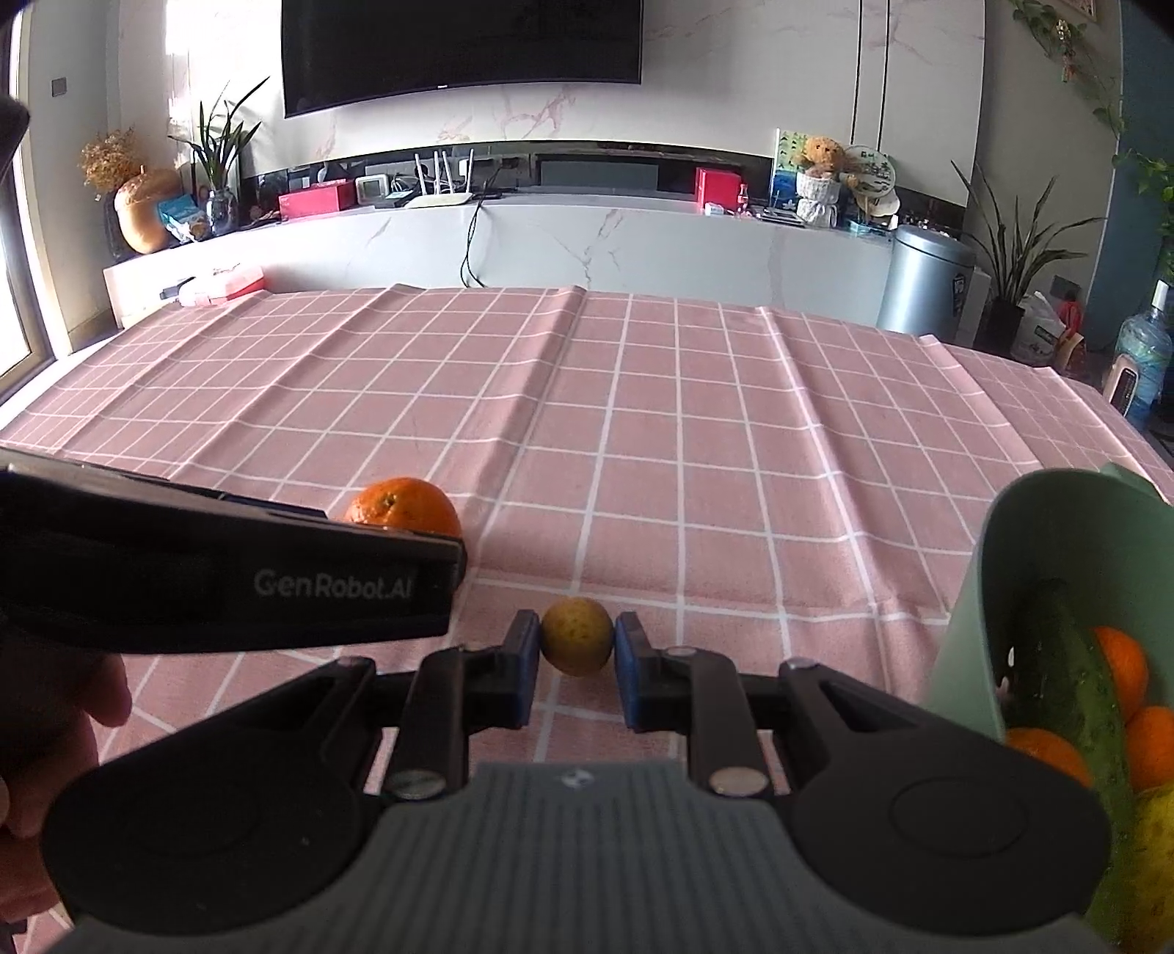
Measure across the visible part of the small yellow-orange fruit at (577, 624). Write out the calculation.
Physical size ≈ 2.1 cm
Edges: (577, 596), (577, 676)
Size in the image = 676 - 596 = 80 px
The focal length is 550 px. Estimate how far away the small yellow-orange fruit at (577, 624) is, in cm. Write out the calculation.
Depth = focal length × physical size / size in the image = 550 × 2.1 / 80 = 14.4 cm
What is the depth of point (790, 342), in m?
0.395
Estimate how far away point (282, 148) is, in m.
1.533
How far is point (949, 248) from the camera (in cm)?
111.0
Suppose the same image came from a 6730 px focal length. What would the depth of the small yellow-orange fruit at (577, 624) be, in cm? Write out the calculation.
Depth = focal length × physical size / size in the image = 6730 × 2.1 / 80 = 176.7 cm
